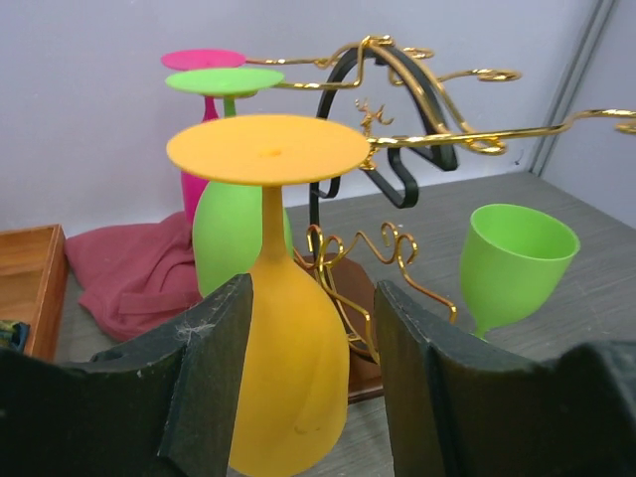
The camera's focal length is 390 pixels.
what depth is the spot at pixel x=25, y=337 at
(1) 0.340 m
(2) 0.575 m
(1) 0.340 m
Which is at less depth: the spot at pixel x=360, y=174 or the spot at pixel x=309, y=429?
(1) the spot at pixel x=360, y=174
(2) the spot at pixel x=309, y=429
(2) the spot at pixel x=309, y=429
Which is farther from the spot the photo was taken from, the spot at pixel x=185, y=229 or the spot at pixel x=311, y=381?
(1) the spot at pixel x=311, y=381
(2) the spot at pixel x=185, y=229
(2) the spot at pixel x=185, y=229
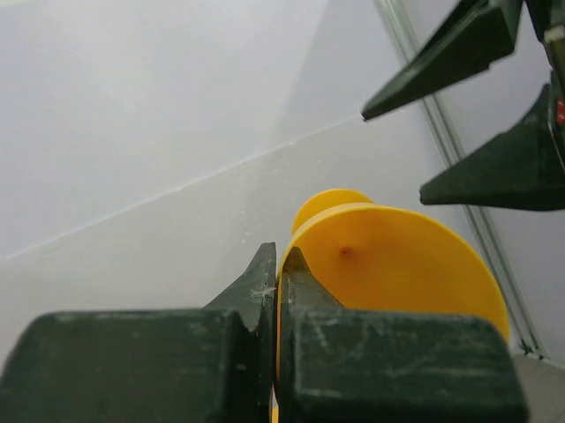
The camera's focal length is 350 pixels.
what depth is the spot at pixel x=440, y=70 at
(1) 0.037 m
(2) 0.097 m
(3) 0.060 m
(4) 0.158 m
(4) 0.158 m
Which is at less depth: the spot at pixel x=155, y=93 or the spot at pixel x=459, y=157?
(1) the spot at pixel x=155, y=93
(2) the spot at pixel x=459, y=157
(1) the spot at pixel x=155, y=93
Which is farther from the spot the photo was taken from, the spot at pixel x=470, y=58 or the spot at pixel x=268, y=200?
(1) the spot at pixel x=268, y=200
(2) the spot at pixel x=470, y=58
(1) the spot at pixel x=268, y=200
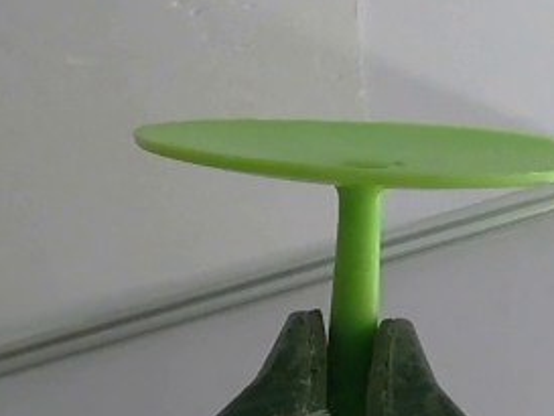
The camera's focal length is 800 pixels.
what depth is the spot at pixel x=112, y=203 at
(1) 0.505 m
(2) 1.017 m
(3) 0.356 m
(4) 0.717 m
(4) 0.717 m
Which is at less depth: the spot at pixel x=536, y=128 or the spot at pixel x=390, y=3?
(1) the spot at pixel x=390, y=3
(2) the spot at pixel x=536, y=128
(1) the spot at pixel x=390, y=3
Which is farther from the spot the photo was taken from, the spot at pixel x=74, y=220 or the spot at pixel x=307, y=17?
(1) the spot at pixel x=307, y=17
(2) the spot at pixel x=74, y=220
(2) the spot at pixel x=74, y=220
